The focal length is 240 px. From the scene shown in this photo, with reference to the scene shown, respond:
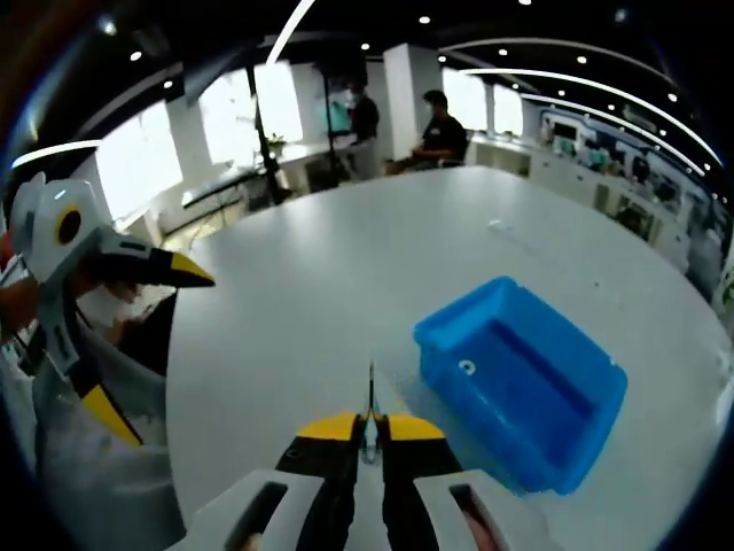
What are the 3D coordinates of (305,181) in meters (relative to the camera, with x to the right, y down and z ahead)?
(-0.709, -1.217, 2.407)

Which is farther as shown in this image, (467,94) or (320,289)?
(467,94)

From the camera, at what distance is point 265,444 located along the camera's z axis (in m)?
0.159

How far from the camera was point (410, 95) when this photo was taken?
2.506 meters

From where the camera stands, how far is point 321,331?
0.837 feet

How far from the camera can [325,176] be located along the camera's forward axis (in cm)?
225.6

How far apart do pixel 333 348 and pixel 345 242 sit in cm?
22.1

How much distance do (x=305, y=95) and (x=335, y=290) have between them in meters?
3.922

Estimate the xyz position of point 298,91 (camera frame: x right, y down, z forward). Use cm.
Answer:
(-107.0, -301.8, 258.4)

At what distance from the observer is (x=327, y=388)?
0.201 meters

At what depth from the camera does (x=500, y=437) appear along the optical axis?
123 mm

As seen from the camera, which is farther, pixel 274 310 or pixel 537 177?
pixel 537 177

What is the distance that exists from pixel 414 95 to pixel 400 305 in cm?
376.9

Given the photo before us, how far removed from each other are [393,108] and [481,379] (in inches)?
153.44

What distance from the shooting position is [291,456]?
2.43 inches

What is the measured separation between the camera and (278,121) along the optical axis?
2.713 meters

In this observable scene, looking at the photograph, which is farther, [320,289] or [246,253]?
[246,253]

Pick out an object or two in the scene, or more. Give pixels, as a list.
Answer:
- tweezers (372, 404)
- single washer (467, 367)
